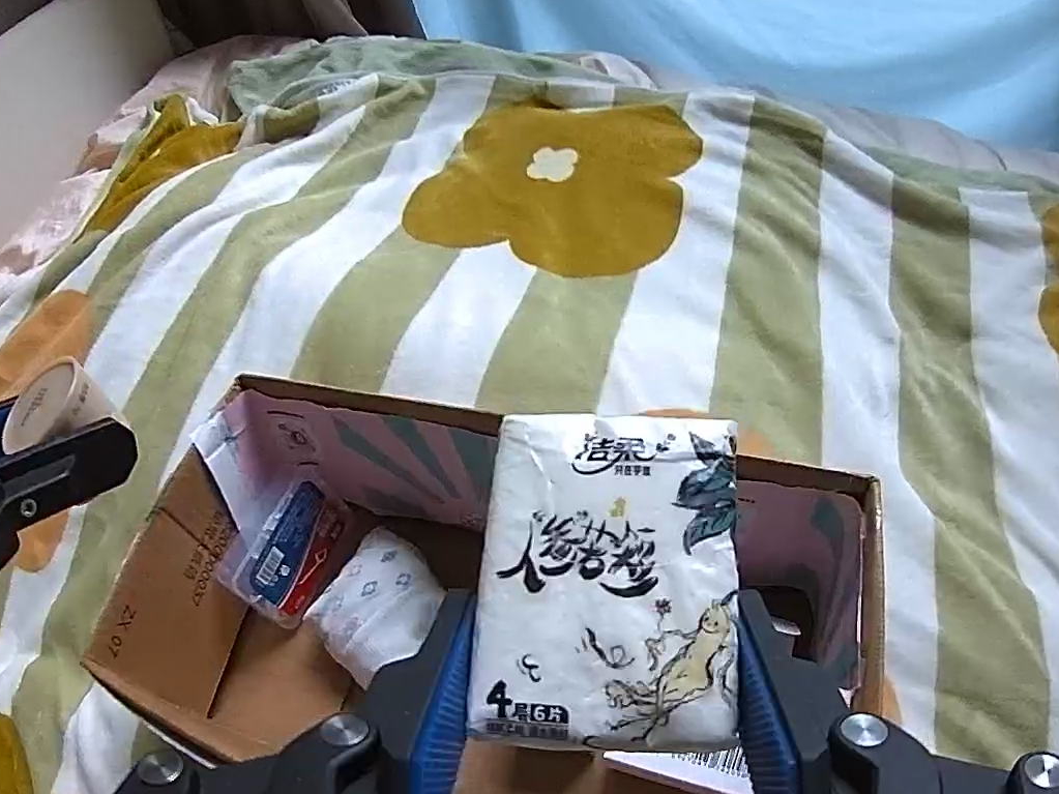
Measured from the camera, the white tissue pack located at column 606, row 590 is 10.6 cm away.
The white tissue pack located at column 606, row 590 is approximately 4.4 cm in width.
